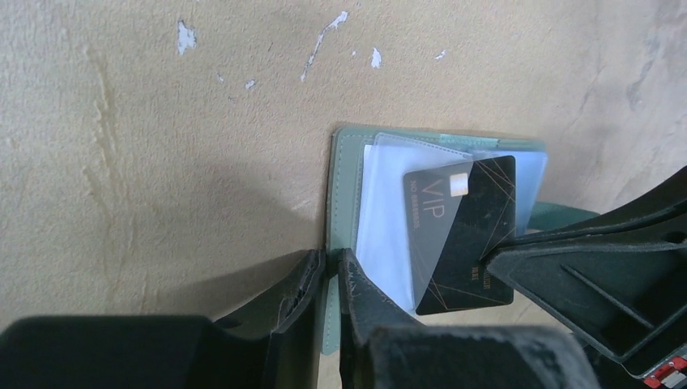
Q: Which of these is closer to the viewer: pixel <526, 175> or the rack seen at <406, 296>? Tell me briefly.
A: I don't see any rack in this image.
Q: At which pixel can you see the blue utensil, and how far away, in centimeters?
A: I can't spot any blue utensil.
